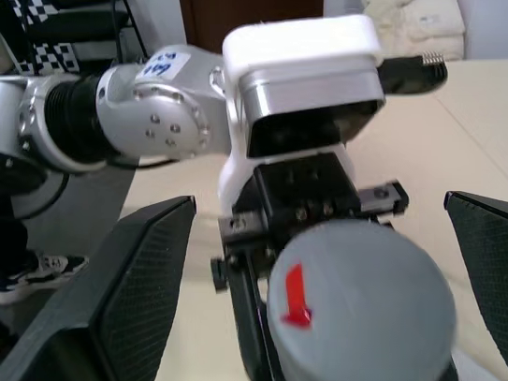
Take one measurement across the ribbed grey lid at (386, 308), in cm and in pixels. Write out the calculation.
Real size: about 4.5 cm
Opposite edges: (268, 308), (454, 308)
Size in pixels = 454 - 268 = 186 px
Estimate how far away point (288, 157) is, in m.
0.148
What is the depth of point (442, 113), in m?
0.508
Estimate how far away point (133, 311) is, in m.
0.066
